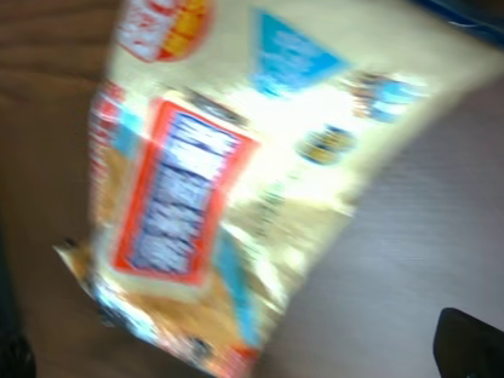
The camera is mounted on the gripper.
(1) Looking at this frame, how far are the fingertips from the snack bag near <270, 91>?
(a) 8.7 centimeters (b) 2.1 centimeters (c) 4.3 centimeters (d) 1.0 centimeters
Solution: a
